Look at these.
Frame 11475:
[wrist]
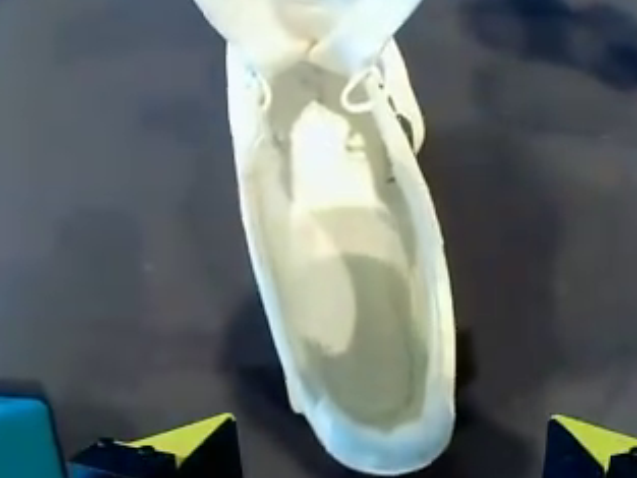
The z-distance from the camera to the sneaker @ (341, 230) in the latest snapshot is 0.244 metres.
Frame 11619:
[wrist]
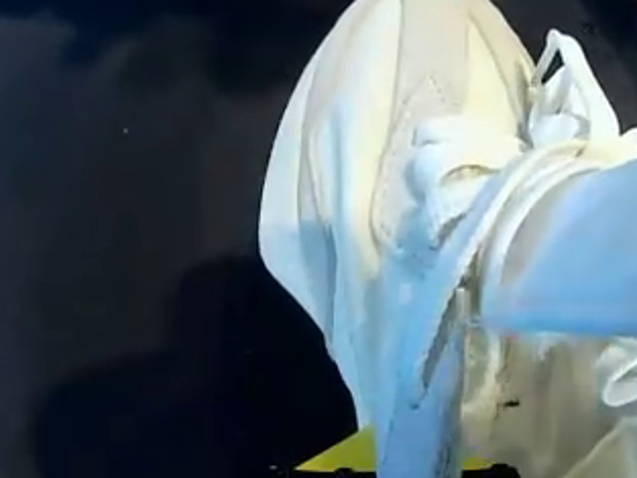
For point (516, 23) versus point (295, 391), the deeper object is point (516, 23).
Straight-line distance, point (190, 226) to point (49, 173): 0.105 metres.
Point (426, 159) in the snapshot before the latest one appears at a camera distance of 0.258 metres.
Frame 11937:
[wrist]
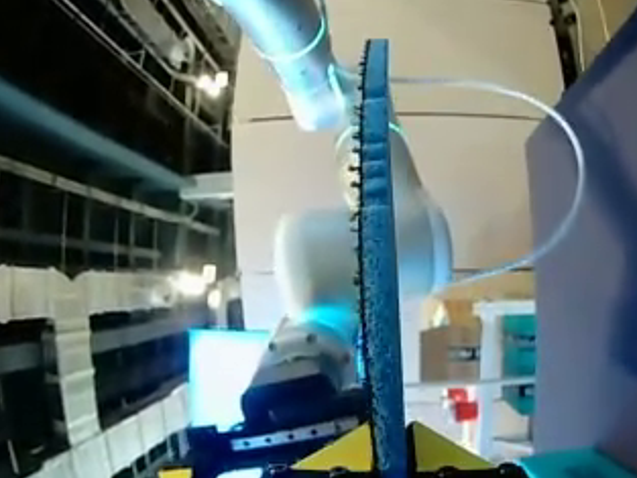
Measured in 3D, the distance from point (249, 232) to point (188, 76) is 5.167 metres.
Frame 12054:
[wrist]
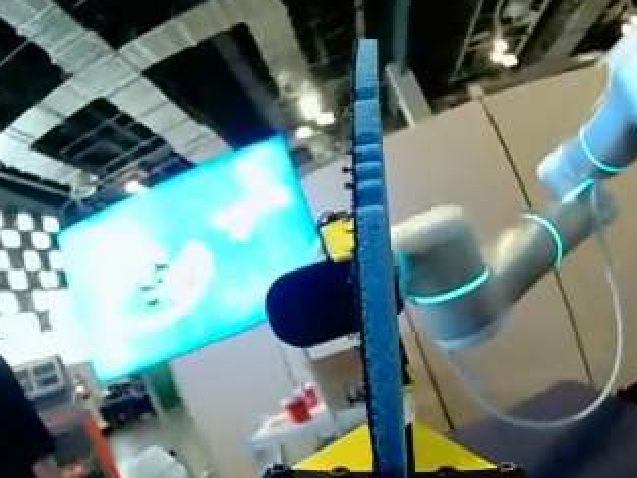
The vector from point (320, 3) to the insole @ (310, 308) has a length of 5.681 metres.
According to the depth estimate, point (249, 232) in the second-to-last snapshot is 2.263 metres from the camera.
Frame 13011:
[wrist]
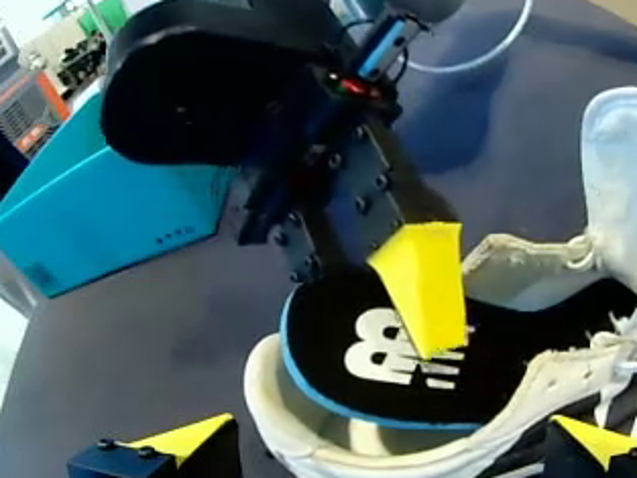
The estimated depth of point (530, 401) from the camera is 0.124 metres.
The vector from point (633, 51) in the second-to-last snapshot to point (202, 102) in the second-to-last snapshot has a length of 6.501 metres.
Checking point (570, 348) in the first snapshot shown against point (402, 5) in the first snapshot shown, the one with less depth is point (402, 5) in the first snapshot shown.
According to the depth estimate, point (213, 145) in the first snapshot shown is 0.270 metres from the camera.
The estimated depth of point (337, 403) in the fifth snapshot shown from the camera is 0.129 metres.
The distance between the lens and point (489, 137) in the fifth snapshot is 0.400 metres.
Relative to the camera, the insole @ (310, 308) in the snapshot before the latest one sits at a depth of 0.354 metres.
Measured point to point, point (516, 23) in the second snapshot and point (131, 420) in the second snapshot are 0.375 metres apart.
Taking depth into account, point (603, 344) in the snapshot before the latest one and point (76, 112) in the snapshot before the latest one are 6.479 metres apart.
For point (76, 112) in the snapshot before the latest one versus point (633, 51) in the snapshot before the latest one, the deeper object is point (76, 112) in the snapshot before the latest one.
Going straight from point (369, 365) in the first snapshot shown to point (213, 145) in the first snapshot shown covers 0.167 metres.
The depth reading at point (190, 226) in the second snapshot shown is 0.230 metres.
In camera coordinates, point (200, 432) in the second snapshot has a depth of 0.206 metres.
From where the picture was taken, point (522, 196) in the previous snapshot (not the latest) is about 2.033 metres away.
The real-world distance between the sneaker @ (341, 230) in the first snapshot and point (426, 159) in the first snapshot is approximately 0.071 metres.
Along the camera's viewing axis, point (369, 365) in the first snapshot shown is 0.236 metres out.
